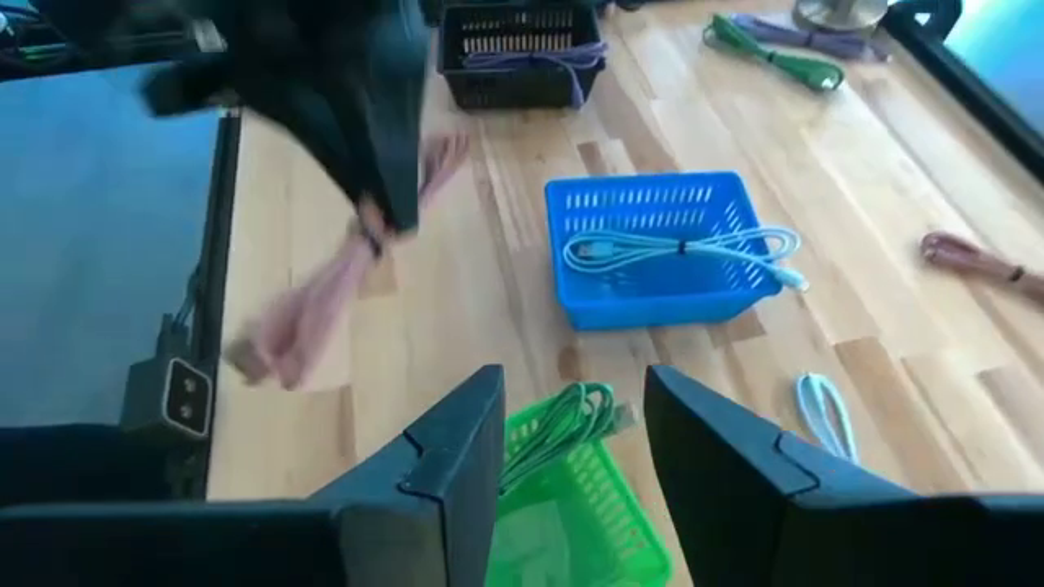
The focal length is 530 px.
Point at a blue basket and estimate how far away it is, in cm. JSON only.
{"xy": [694, 211], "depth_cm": 44.1}
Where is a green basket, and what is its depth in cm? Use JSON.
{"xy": [575, 535], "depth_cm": 32.9}
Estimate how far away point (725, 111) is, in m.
0.543
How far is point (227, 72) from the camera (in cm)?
20.5
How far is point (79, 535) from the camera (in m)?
0.035
